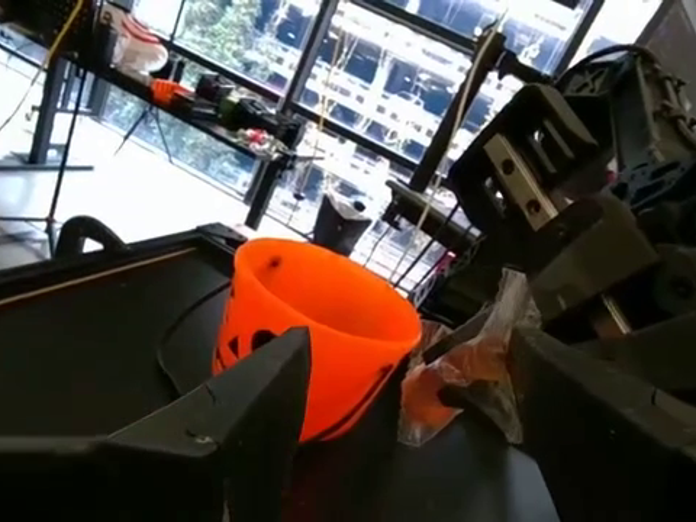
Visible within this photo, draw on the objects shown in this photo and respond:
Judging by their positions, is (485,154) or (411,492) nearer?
(485,154)

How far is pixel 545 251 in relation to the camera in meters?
0.169

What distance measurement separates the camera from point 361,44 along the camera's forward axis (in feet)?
10.878

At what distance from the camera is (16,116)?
113.89 inches

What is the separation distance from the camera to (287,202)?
3.583 metres

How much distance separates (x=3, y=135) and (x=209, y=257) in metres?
2.900

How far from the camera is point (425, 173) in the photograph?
3.741ft

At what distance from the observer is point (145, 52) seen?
2198 millimetres

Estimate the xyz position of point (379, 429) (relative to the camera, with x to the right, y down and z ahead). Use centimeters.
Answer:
(3.3, 17.8, 49.0)

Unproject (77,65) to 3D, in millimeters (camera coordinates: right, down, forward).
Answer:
(-1189, -857, 2070)

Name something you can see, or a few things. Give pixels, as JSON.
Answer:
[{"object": "orange cup", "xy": [309, 341]}]

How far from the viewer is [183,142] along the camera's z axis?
369.2cm

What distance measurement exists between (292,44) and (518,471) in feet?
11.354

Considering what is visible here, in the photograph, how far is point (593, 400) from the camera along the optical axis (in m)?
0.069

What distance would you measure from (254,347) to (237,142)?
1.641 metres

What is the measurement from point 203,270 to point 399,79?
9.869ft

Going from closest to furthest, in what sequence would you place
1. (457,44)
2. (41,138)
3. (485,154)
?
(485,154)
(41,138)
(457,44)

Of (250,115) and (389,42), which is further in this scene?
(389,42)
